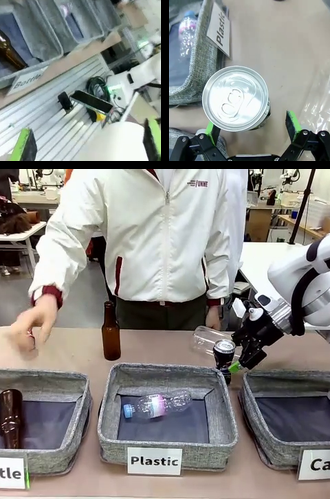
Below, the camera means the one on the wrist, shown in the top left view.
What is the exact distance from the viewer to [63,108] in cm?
79.4

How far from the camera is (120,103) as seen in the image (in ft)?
3.591

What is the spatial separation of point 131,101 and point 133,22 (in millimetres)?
1299

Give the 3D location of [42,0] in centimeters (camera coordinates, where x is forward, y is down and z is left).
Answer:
(58.3, -25.3, 11.5)

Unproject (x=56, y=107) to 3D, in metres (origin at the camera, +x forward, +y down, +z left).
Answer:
(0.762, 0.105, 0.093)

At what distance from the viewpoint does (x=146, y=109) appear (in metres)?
1.254

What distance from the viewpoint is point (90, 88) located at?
972mm

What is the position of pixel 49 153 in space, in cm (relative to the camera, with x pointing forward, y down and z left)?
(64.8, 25.3, 10.3)

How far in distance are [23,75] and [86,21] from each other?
51.3 centimetres

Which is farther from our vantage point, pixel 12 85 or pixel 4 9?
pixel 4 9

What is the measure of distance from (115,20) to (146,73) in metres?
0.359

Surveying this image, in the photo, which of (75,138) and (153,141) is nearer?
(153,141)

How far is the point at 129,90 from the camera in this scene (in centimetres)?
106.8

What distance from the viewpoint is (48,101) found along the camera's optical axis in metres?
0.738

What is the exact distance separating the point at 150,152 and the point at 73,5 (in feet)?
2.640

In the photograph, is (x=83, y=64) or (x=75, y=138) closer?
(x=75, y=138)

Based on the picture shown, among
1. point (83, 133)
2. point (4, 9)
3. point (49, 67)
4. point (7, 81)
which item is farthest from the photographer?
point (83, 133)

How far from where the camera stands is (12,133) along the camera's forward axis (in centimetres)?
56.9

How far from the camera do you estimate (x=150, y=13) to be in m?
3.036

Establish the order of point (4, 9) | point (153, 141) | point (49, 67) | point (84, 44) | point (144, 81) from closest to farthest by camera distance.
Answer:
point (153, 141) → point (4, 9) → point (49, 67) → point (84, 44) → point (144, 81)

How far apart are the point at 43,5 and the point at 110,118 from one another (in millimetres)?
688

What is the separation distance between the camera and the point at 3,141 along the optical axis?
53.5cm

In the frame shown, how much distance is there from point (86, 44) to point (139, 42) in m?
1.510
